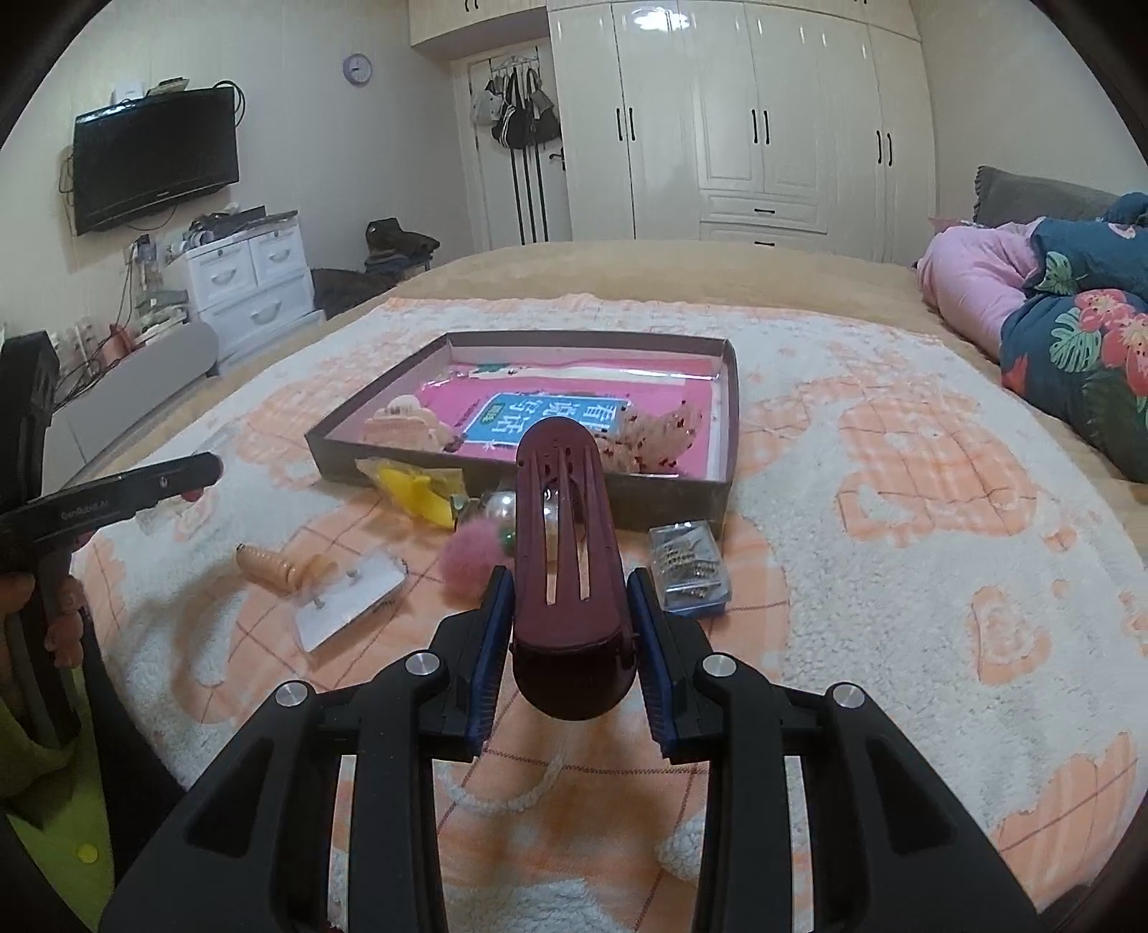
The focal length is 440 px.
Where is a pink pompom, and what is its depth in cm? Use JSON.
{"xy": [472, 552], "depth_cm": 19.7}
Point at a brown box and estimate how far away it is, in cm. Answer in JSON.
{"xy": [643, 503], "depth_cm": 22.7}
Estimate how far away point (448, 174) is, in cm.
266.2
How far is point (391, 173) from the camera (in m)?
2.116
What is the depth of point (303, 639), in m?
0.173
